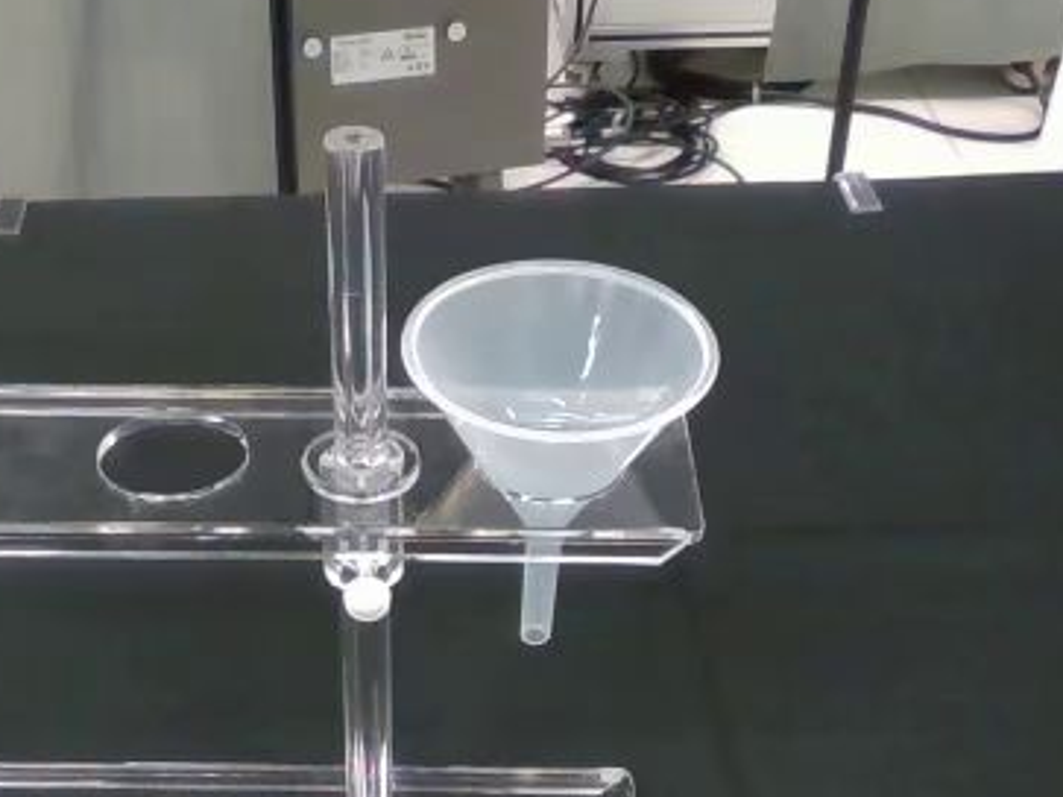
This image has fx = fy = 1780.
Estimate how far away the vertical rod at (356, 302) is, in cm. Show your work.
True size ≈ 10.1 cm
Edges: (355, 127), (358, 475)
Size in the image = √((358 - 355)² + (475 - 127)²) = 348 px
Distance from the camera = focal length · true size / size in the image = 1780 · 10.1 / 348 = 51.7 cm
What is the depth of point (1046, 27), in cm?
243.8
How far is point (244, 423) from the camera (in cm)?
54.6
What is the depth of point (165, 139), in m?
1.763
